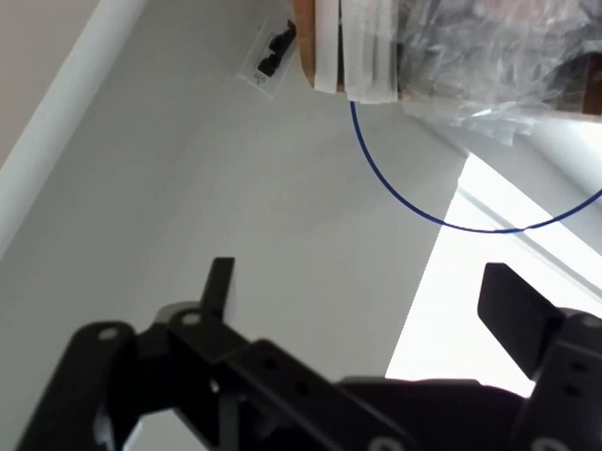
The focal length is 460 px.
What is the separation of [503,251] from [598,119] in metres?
0.96

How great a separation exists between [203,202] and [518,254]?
31.72 inches

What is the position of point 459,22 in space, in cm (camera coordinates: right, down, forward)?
(7.1, -9.2, 21.5)

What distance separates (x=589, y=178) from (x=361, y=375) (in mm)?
675

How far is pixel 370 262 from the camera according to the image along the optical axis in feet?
2.77

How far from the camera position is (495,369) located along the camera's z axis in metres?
1.12

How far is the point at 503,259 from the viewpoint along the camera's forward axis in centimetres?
112.5

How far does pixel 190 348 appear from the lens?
10.3 centimetres

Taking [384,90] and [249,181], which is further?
[249,181]

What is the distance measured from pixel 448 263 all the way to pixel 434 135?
0.30 m

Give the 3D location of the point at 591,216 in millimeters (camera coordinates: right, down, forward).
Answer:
(705, -22, 1176)

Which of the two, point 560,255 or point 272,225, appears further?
point 560,255

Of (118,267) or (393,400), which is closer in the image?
(393,400)

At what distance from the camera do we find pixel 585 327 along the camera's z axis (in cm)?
11.9

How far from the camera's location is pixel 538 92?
0.22m

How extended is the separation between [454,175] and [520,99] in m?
0.72

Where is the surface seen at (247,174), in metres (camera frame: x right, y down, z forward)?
(-0.089, -0.084, 0.752)

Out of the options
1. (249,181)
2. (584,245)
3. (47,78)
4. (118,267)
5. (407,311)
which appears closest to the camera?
(47,78)

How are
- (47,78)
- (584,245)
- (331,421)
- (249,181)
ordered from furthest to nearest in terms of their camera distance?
1. (584,245)
2. (249,181)
3. (47,78)
4. (331,421)

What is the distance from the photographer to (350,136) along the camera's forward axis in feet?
2.71

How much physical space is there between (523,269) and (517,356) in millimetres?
1121

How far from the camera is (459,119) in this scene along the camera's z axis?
25.6 cm

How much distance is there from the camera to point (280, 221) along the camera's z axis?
30.54 inches
